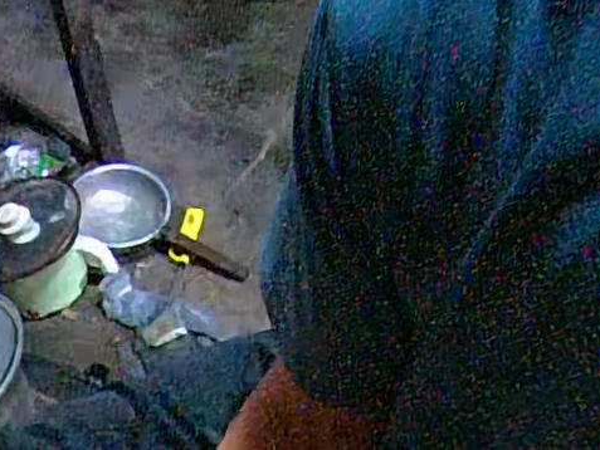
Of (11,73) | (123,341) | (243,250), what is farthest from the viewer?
(11,73)

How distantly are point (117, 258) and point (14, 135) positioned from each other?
1.464 ft

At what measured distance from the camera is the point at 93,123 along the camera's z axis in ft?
4.902

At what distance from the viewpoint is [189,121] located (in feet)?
5.272

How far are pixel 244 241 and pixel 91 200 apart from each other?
0.314 metres

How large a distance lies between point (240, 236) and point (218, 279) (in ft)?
0.319

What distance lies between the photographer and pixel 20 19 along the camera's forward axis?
1.337 m

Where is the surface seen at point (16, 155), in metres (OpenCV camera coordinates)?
(-0.616, -0.152, 1.496)

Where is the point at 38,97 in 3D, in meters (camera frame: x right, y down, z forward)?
(-0.576, -0.281, 1.515)

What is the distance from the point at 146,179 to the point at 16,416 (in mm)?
701

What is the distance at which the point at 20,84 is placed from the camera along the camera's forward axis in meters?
1.476

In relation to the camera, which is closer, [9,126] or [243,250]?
[243,250]

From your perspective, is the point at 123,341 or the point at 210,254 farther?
the point at 210,254

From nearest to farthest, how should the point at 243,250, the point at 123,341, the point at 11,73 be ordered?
the point at 123,341 < the point at 243,250 < the point at 11,73

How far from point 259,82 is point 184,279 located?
21.19 inches

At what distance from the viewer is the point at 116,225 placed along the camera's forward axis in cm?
137.9

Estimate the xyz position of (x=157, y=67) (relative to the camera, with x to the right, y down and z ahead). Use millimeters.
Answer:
(-296, -327, 1439)

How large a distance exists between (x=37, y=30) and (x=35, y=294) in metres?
0.566

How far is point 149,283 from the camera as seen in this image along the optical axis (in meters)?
1.246

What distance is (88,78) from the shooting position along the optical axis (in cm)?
138.8

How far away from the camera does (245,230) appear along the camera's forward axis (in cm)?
131.7

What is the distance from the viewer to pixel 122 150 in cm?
159.9

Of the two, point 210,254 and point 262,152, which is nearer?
point 210,254
